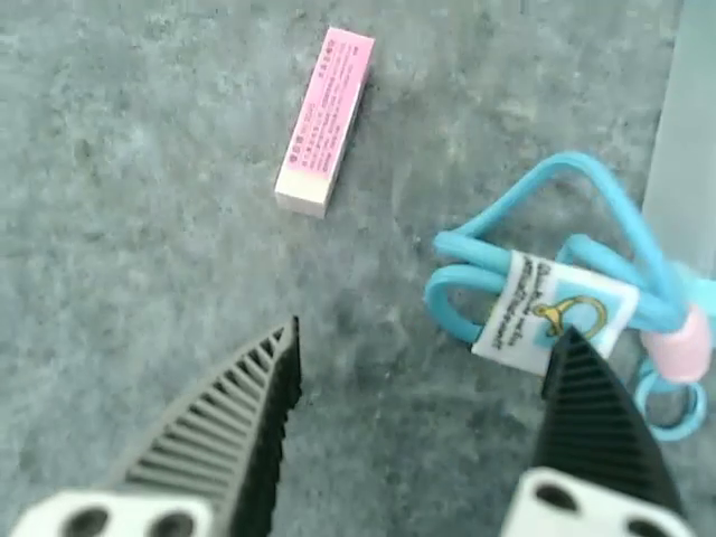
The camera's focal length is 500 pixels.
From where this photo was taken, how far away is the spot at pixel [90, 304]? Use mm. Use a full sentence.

The camera sees the spot at pixel [90, 304] at a depth of 150 mm.

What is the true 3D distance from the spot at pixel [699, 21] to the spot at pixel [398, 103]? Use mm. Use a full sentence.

The distance of the spot at pixel [699, 21] from the spot at pixel [398, 103] is about 108 mm.

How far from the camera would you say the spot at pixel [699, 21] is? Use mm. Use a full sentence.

The camera sees the spot at pixel [699, 21] at a depth of 171 mm.

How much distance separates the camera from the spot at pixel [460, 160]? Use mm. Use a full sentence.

The distance between the camera and the spot at pixel [460, 160] comes out to 160 mm.

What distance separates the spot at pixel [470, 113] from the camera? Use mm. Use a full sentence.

The camera is separated from the spot at pixel [470, 113] by 164 mm.

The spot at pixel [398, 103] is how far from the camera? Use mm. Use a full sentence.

The spot at pixel [398, 103] is at a depth of 164 mm.

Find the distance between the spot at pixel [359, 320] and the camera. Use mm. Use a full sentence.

From the lens, the spot at pixel [359, 320] is about 149 mm away.

